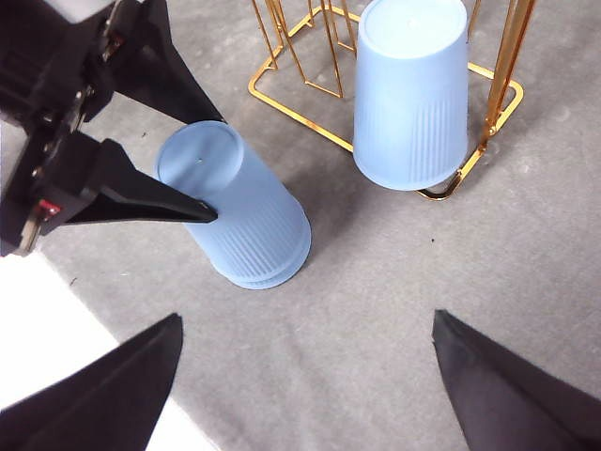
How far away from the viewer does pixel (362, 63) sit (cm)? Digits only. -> 23.1
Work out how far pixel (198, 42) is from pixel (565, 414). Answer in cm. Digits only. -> 48.9
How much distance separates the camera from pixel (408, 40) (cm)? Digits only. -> 21.4
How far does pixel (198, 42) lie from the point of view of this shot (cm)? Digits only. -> 46.9
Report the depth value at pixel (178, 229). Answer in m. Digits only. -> 0.379
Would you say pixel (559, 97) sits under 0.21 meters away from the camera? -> No.
